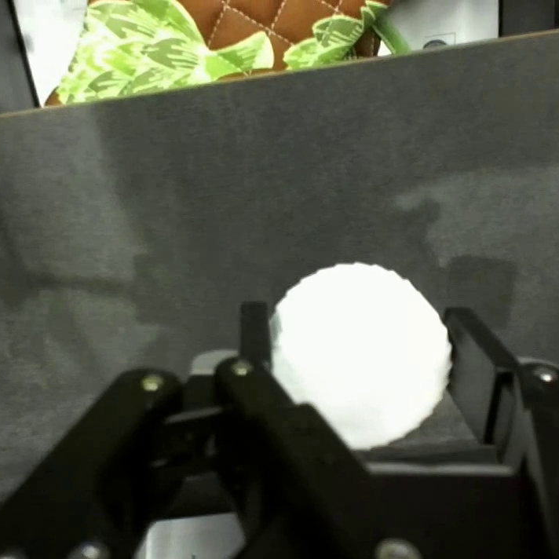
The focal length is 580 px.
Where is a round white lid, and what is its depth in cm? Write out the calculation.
Pixel: (363, 358)
Endpoints: (299, 281), (422, 422)
Span in the image = √((422 − 299)² + (422 − 281)²) = 187 px
Actual span ≈ 5.1 cm
Distance = focal length × actual span / span in the image = 580 × 5.1 / 187 = 15.8 cm
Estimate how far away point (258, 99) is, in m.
0.195
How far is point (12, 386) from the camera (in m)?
0.233
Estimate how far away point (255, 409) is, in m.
0.103
